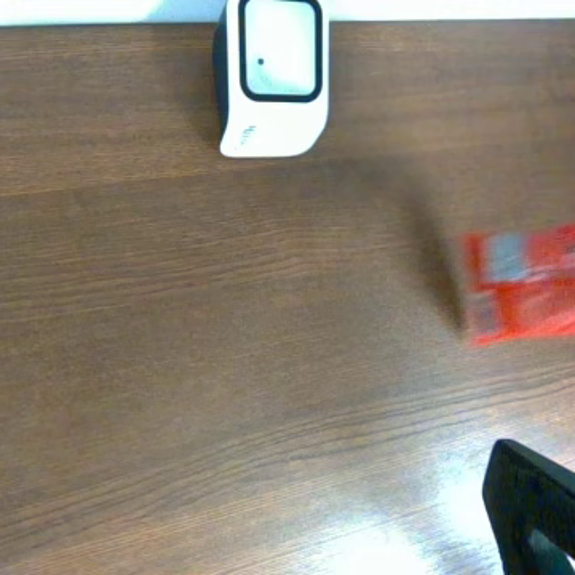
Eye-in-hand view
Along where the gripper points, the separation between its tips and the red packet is 32.3 centimeters.
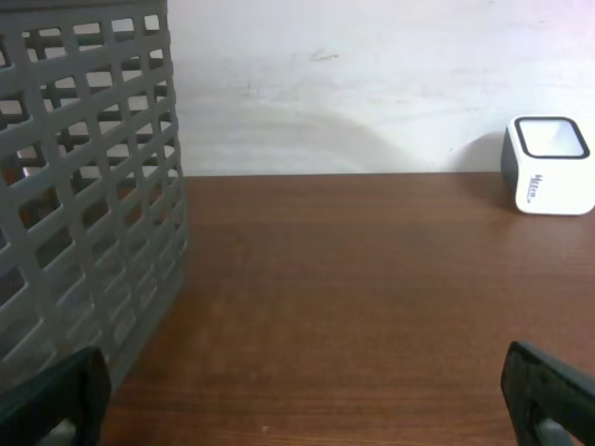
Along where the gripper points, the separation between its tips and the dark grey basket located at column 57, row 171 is 10.8 centimeters.
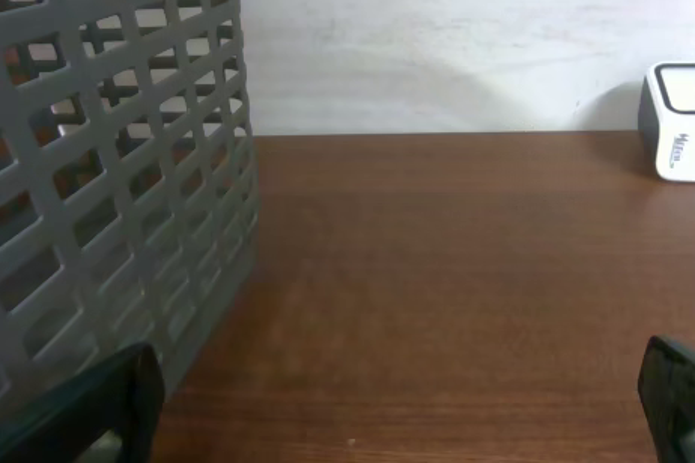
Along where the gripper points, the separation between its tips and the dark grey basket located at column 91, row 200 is 9.4 centimeters.
